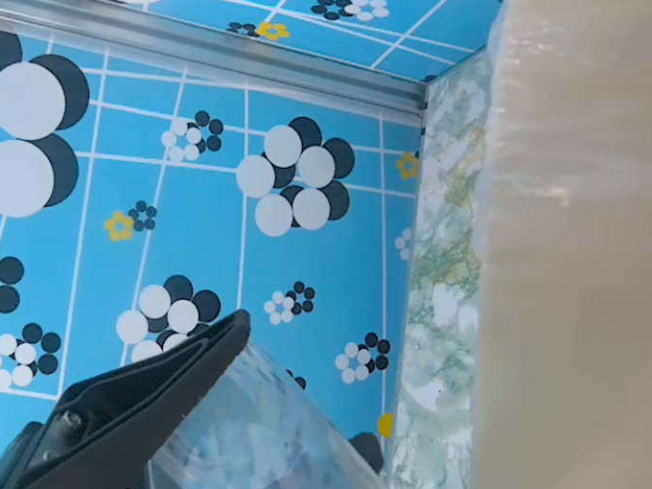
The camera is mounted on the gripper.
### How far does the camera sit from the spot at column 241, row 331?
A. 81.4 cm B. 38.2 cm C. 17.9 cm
C

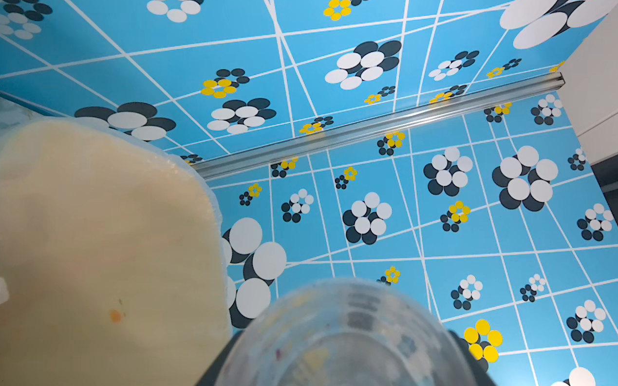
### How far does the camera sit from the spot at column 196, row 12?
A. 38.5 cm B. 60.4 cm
A

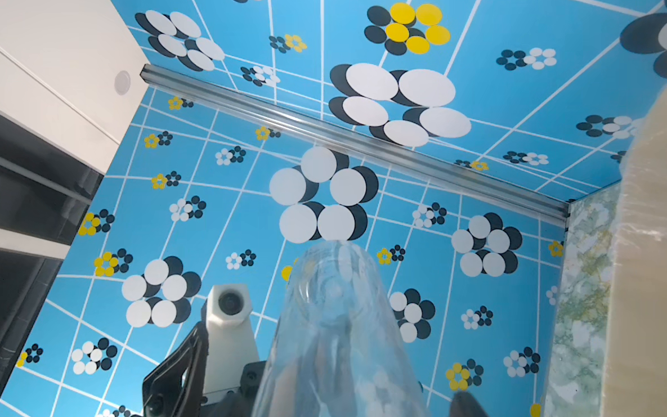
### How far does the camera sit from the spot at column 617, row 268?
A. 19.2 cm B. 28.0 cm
A

